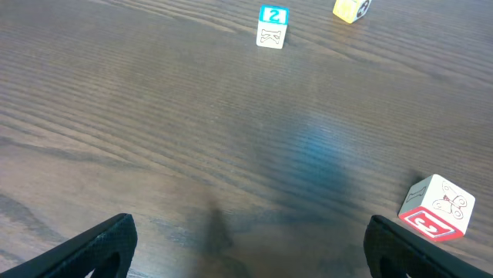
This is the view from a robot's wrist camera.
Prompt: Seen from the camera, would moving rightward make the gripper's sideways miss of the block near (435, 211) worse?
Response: no

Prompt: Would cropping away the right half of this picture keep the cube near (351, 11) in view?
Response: no

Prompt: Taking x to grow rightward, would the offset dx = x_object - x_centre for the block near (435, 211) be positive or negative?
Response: positive

